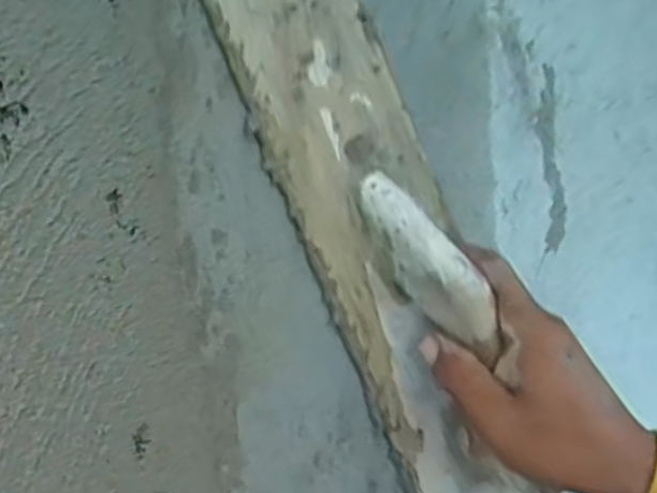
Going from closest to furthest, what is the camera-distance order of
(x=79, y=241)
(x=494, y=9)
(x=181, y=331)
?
(x=79, y=241) < (x=181, y=331) < (x=494, y=9)

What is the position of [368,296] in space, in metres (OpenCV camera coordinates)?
(0.021, 0.029, 0.415)

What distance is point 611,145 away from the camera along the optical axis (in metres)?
0.554

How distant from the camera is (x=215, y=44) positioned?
0.355 metres

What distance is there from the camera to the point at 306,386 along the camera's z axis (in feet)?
1.310

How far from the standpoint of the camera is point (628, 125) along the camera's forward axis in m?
0.566

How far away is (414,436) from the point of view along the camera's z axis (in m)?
0.442

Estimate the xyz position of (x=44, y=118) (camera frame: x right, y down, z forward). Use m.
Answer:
(-0.121, -0.054, 0.306)

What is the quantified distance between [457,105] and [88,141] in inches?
9.16

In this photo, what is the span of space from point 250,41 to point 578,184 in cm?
27.3

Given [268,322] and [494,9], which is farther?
[494,9]

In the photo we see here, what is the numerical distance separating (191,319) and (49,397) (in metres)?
0.078

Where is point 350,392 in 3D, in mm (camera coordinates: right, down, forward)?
(11, 83, 417)

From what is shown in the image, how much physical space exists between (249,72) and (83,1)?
0.278 feet

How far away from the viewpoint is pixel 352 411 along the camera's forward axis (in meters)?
0.419

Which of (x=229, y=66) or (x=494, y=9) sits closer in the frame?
(x=229, y=66)

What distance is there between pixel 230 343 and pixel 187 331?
26mm

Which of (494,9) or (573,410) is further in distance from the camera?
(494,9)

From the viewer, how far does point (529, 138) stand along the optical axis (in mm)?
504

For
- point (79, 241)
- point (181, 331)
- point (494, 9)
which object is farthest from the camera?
point (494, 9)

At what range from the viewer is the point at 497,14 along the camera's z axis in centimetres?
47.6

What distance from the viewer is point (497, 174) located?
0.485 m

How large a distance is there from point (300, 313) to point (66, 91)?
0.163m
